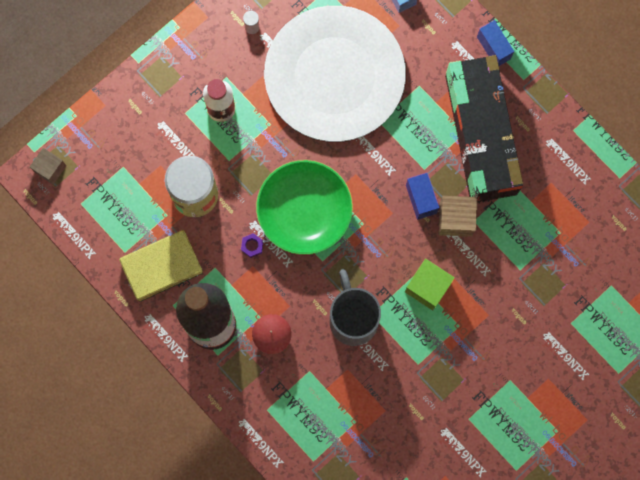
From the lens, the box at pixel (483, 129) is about 2.16 meters away.
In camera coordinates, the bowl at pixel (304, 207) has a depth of 2.20 meters.
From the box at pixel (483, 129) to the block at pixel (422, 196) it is 0.14 meters.
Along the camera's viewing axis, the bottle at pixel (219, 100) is 2.14 meters out.
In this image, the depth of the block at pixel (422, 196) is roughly 2.16 meters.
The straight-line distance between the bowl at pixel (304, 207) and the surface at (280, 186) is 0.05 meters.
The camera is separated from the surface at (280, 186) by 2.20 meters.
